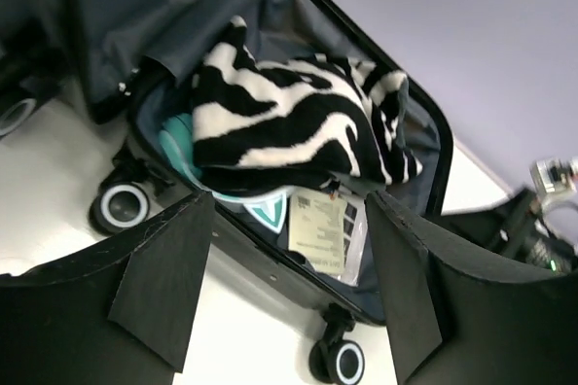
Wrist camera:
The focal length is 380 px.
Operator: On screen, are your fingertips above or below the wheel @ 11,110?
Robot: below
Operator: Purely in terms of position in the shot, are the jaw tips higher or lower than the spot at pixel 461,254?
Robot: higher
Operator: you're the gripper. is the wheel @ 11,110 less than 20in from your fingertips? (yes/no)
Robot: yes
